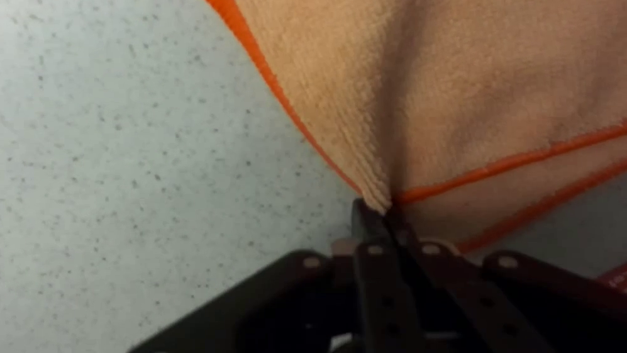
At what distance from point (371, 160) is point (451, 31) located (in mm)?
48

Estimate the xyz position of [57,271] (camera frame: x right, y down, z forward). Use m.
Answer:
(-0.110, 0.041, 0.192)

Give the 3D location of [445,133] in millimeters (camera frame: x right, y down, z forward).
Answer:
(44, -14, 159)

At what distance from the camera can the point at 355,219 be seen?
0.16m

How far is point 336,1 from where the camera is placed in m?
0.14

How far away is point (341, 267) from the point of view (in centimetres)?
12.9

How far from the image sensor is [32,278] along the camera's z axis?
194 millimetres

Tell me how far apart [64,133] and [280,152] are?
8.2 cm

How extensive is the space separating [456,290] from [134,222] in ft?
0.42

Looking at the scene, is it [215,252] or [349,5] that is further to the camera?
[215,252]

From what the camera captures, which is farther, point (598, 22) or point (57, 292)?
point (57, 292)

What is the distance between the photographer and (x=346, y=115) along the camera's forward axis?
155mm

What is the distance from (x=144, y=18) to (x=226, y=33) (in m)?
0.03

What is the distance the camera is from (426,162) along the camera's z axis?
0.536 ft

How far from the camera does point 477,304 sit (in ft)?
0.32

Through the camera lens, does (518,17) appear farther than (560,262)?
No

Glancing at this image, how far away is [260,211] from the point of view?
0.18 m
